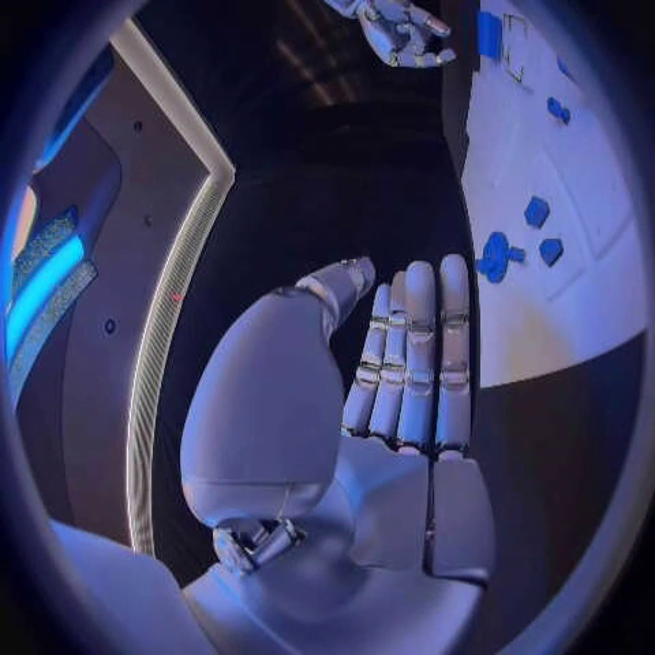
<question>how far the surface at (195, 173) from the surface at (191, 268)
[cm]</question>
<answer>76.6</answer>
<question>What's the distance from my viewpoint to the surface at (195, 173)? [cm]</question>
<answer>124.7</answer>
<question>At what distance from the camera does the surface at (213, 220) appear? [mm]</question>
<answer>1423</answer>
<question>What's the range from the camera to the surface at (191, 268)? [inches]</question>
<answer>50.7</answer>
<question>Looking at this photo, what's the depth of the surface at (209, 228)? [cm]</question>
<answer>139.7</answer>
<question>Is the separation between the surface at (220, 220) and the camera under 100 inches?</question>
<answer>yes</answer>
